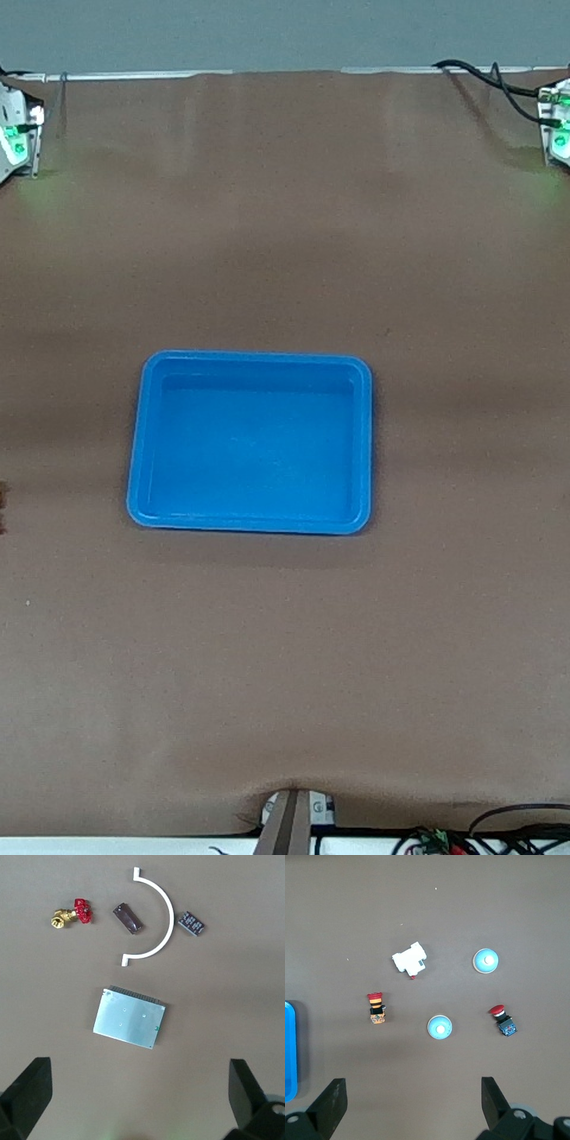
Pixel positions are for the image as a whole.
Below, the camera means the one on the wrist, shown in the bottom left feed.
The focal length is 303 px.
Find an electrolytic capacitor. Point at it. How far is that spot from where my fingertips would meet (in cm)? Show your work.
Where the fingertips would meet: at (139, 1075), depth ≈ 16.4 cm
Electrolytic capacitor: at (128, 918), depth ≈ 59.8 cm
Forward = object depth − fingertip depth = 59.8 − 16.4 = 43.4 cm
Right of the fingertips ≈ -5.1 cm
Down from the fingertips ≈ -14.6 cm
Straight-line distance = √(forward² + right² + down²) = √(43.4² + (-5.1)² + (-14.6)²) = 46.1 cm
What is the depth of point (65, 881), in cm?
61.4
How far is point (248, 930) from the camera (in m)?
0.615
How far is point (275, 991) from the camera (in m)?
0.634
